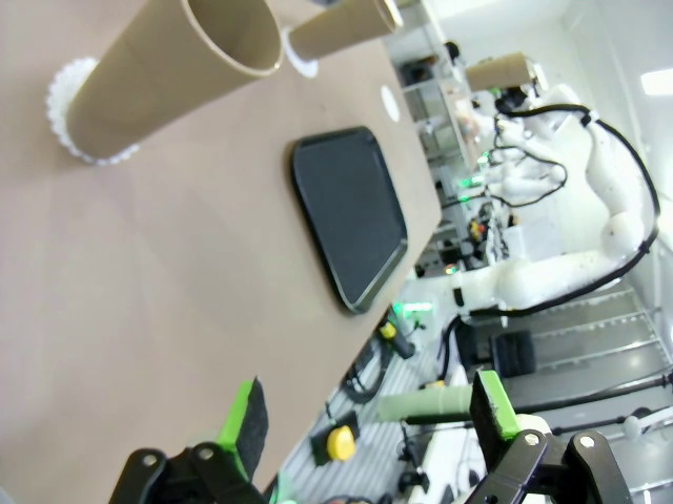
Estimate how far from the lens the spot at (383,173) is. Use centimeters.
76.0 centimeters, roughly.
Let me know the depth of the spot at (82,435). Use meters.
Roughly 0.200 meters from the viewpoint.
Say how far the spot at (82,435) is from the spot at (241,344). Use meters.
About 0.177 meters, straight-line.
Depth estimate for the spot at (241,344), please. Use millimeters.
That's 354 millimeters.
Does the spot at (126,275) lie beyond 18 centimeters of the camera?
Yep
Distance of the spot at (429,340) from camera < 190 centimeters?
Yep
